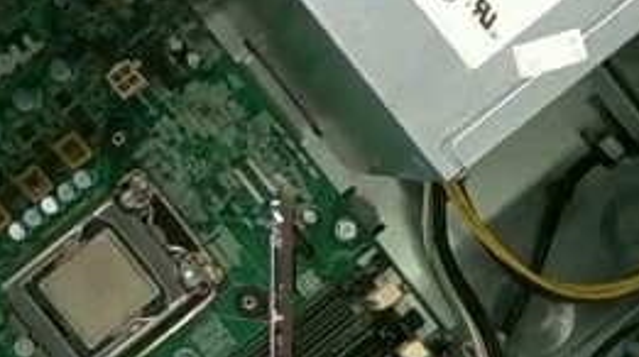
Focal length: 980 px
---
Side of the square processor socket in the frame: left.
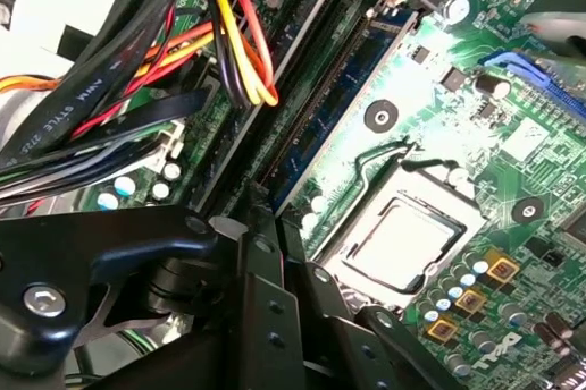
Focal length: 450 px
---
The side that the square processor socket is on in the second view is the right.
